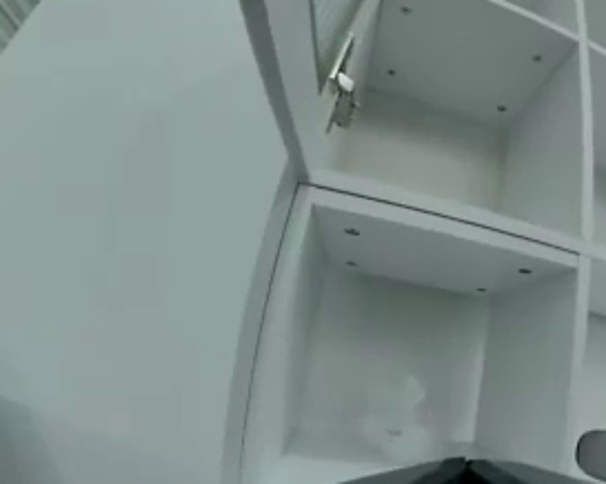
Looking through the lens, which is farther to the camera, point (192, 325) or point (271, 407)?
point (192, 325)

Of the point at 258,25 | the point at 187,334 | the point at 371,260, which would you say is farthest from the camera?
the point at 187,334

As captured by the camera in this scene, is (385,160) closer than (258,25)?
No

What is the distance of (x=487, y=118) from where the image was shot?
54.4 centimetres

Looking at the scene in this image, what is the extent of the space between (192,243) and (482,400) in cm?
53.5

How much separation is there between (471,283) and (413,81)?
369 millimetres

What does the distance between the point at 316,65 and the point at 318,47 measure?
0.012 meters

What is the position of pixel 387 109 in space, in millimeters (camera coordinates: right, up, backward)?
(134, 239, -583)

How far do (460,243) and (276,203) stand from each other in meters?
0.161

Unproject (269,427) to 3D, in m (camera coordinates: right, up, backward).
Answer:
(-0.037, -0.149, -0.269)

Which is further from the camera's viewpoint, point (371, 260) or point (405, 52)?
point (405, 52)

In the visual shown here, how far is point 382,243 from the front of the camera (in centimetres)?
33.7

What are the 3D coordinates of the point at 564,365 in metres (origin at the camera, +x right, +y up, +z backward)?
(0.230, -0.113, -0.225)

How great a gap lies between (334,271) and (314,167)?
240 millimetres

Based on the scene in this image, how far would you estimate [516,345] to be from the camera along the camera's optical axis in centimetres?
33.6

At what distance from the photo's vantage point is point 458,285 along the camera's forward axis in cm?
43.0

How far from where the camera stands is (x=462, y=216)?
26.7 centimetres

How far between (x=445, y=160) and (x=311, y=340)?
36.9 centimetres

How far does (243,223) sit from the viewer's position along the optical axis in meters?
0.614

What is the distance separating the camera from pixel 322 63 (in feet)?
0.810

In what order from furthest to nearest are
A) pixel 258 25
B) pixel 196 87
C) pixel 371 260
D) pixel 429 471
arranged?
1. pixel 196 87
2. pixel 371 260
3. pixel 258 25
4. pixel 429 471

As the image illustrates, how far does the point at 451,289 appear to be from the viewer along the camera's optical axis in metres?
0.465

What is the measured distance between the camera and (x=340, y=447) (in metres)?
0.372
